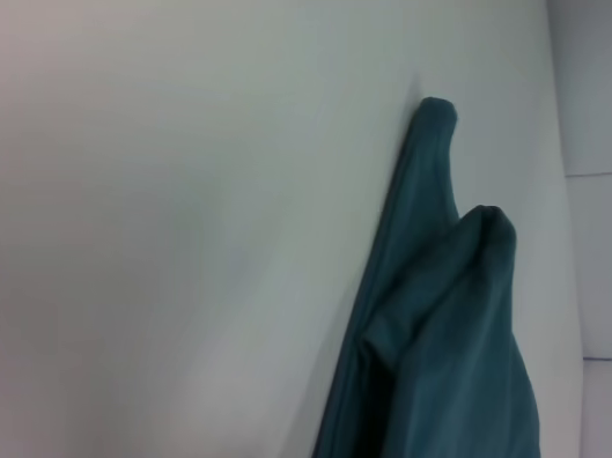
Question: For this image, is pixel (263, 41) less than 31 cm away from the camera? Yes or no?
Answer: Yes

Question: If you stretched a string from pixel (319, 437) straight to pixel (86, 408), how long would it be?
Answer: 10.8 cm

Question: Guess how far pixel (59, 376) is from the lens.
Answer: 12.3 cm

